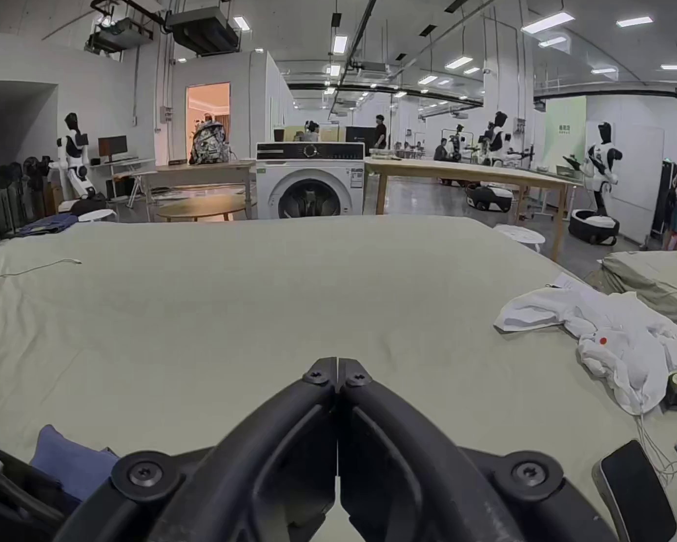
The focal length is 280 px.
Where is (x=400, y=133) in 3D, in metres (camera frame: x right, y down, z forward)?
(1.849, -3.974, 7.287)

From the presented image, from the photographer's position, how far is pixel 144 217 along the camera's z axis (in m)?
3.218

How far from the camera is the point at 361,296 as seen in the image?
505mm

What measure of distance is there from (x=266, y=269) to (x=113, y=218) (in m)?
1.864

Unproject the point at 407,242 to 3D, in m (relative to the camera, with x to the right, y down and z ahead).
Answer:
(0.197, -0.079, 0.767)

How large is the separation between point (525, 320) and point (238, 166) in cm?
152.0

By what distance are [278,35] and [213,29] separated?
4044 millimetres

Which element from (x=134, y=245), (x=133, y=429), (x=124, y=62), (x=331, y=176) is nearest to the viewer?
(x=133, y=429)

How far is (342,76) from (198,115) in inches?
169.09

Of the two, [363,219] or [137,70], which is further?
[137,70]

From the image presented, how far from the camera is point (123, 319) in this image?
15.12 inches

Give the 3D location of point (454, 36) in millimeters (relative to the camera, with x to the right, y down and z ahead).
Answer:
(3394, -6568, 5501)

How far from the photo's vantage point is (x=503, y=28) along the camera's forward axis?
394.5 centimetres

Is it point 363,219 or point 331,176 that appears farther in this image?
point 331,176

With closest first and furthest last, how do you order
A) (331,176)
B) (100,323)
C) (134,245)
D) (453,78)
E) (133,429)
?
(133,429), (100,323), (134,245), (331,176), (453,78)

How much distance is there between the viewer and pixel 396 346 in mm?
380

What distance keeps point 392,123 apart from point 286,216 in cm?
713.4

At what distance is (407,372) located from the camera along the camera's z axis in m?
0.335

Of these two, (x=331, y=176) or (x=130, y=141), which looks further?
(x=130, y=141)

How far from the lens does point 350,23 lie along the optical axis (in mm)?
6274

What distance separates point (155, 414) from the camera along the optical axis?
0.245 metres

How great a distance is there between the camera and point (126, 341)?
34.1 centimetres

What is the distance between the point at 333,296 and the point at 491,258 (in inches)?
17.88
